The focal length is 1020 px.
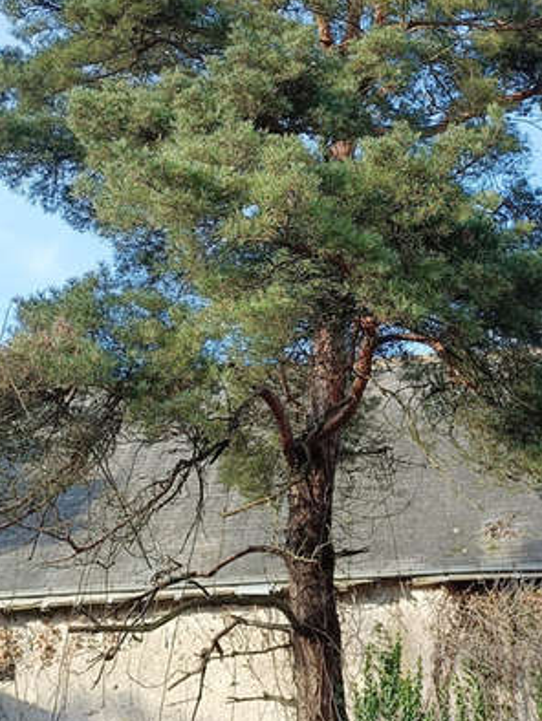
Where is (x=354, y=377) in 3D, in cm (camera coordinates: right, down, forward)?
(56, 11, 692)

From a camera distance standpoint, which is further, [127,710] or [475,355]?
[127,710]

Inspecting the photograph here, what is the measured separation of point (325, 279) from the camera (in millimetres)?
5687

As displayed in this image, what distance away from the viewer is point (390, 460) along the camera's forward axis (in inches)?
310

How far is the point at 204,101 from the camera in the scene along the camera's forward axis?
596 cm

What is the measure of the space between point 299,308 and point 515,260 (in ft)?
4.27

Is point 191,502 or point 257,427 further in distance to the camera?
point 191,502

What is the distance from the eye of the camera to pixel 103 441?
245 inches

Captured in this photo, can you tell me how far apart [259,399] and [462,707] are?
3.62 meters

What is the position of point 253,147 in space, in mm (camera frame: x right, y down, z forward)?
(-95, -1161, 5536)

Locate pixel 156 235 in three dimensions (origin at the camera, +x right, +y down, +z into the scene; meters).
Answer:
(-0.75, -0.83, 6.83)

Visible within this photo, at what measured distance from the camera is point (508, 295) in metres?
5.78

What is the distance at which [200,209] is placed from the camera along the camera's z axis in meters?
5.37

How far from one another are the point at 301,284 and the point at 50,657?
534 centimetres

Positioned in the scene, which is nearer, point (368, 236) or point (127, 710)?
point (368, 236)

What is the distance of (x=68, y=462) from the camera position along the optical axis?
6.18 metres

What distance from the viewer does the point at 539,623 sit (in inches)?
337

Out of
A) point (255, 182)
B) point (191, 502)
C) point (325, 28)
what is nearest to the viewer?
point (255, 182)

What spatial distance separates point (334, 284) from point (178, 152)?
1.12 meters

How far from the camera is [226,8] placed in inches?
268

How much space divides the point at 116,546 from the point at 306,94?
9.89ft

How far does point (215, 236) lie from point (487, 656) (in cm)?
485

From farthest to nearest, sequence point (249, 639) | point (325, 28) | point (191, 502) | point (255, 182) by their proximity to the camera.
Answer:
point (191, 502)
point (249, 639)
point (325, 28)
point (255, 182)
